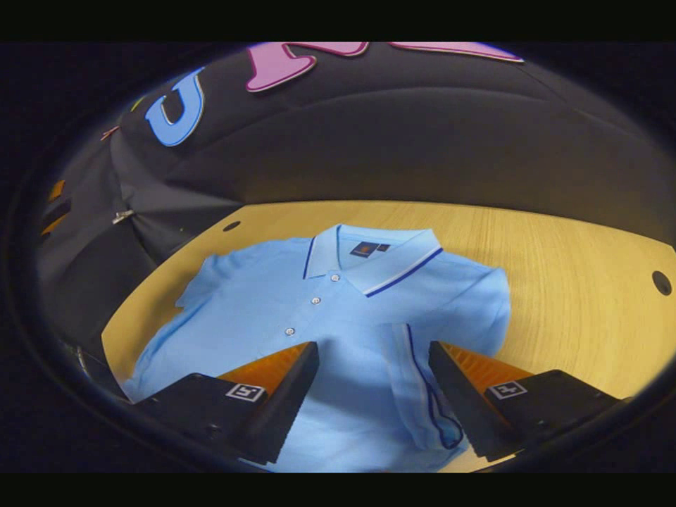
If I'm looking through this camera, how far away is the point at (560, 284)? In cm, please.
Its depth is about 14.9 cm.

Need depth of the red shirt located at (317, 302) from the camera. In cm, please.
I can't see the red shirt here.

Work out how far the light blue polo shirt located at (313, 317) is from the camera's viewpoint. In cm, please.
23.2 cm from the camera.

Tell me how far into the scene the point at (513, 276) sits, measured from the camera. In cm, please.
18.6 cm from the camera.

